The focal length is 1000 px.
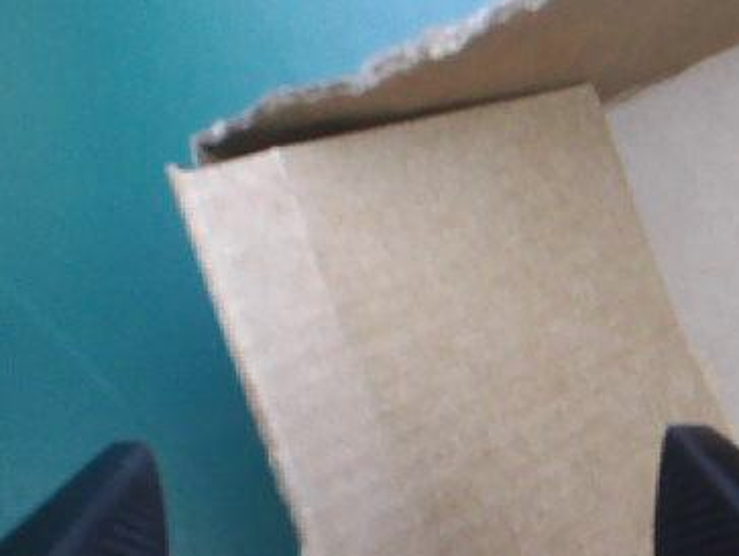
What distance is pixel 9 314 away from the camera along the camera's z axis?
0.27 metres

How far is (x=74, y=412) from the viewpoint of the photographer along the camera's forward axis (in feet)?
0.86

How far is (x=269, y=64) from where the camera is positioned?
25.7 centimetres

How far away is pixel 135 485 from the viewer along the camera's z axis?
0.11 metres

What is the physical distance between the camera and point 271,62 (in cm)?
25.7

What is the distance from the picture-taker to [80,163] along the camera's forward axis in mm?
264

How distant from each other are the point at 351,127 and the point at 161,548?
0.07 metres

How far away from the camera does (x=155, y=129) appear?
0.26m

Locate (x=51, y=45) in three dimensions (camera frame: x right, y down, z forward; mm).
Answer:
(-83, -61, 265)

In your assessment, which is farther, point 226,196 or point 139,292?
point 139,292

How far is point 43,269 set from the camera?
0.870ft

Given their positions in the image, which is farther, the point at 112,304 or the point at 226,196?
the point at 112,304

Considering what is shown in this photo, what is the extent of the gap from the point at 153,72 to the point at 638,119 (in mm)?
123

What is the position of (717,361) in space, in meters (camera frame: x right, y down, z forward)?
(0.083, 0.020, 0.240)

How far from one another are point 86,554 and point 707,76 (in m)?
0.19

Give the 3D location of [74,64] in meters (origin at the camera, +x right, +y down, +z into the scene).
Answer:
(-0.077, -0.056, 0.264)

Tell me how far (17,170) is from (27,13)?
0.135 feet

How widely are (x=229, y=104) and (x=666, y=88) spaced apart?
109 millimetres

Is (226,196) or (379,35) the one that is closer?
(226,196)

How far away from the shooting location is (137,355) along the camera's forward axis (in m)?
0.26

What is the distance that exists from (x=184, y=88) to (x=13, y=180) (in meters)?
0.05
